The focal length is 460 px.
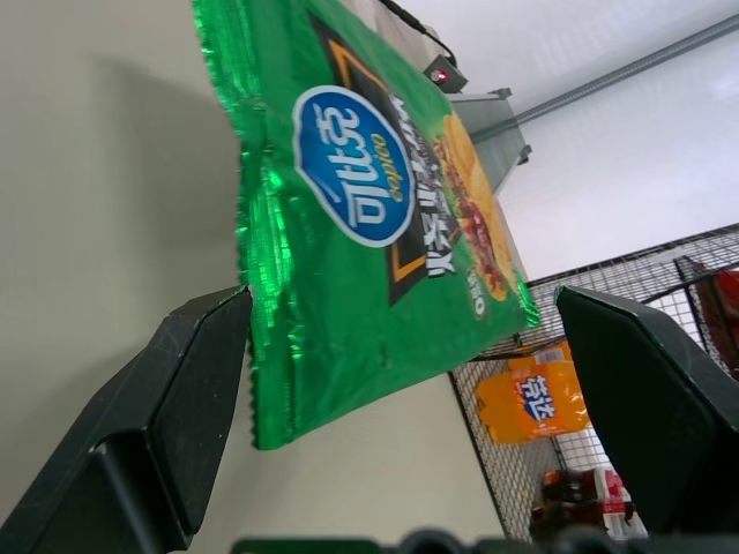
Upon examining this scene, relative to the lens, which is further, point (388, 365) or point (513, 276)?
point (513, 276)

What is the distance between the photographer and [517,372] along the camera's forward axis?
1.255 feet

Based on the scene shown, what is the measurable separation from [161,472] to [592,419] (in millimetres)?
79

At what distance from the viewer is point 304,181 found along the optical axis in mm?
116

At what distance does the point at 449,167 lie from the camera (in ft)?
0.674

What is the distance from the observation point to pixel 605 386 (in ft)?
0.278

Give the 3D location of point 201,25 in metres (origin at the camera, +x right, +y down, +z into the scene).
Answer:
(-0.041, -0.063, 0.111)

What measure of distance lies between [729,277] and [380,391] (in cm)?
34.2

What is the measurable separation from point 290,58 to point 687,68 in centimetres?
89.3

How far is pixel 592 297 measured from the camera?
9.1 centimetres

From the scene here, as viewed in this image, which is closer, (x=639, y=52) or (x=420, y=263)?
(x=420, y=263)

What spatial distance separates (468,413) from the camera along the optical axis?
371mm

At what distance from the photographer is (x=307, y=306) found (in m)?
0.109

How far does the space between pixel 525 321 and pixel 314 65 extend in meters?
0.177

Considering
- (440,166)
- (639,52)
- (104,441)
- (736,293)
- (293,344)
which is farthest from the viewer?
(639,52)

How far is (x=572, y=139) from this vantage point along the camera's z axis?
0.823 metres

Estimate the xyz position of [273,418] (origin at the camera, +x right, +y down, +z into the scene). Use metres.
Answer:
(-0.022, 0.032, 0.103)

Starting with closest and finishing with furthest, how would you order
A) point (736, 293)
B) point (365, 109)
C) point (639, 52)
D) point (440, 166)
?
point (365, 109)
point (440, 166)
point (736, 293)
point (639, 52)

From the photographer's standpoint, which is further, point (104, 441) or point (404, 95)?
point (404, 95)

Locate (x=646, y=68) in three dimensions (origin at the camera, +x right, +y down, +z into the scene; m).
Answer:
(0.473, -0.360, 0.769)

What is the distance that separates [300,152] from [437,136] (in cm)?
10.2

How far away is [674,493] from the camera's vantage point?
0.067m

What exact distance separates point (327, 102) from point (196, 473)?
10.4 cm
